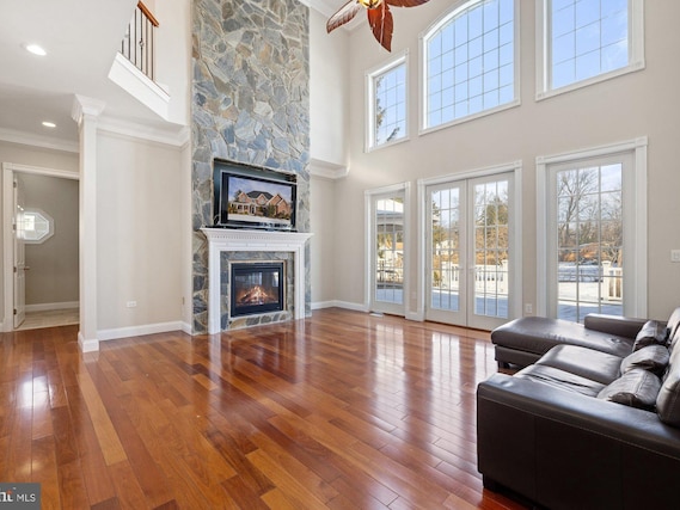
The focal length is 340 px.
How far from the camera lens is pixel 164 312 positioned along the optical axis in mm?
5208

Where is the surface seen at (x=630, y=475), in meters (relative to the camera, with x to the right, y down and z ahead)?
(1.07, 0.82, 1.26)

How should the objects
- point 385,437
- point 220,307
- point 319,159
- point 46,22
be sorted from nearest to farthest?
1. point 385,437
2. point 46,22
3. point 220,307
4. point 319,159

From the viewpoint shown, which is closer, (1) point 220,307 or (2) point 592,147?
(2) point 592,147

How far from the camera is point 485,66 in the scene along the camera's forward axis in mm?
5204

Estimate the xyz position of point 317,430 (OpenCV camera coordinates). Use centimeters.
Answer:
(-15, 117, 228)

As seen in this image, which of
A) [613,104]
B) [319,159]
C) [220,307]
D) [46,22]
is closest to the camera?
[46,22]

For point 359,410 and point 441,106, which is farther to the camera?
point 441,106

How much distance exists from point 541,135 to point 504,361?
307cm

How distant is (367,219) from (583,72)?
392 cm

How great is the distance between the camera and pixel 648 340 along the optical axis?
245 cm

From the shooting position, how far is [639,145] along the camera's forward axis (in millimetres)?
3813

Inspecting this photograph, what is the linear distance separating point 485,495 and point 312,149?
237 inches

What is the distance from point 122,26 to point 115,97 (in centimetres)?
147

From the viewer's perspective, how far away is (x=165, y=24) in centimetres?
483

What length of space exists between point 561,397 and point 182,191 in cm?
540

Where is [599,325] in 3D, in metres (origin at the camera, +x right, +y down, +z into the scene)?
(2.53, 0.69, 3.33)

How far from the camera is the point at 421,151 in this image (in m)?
5.93

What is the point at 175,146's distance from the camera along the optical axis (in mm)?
5298

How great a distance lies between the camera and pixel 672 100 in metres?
3.64

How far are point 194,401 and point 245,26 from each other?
5564 mm

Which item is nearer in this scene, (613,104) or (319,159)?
(613,104)

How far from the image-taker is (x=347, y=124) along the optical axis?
725 cm
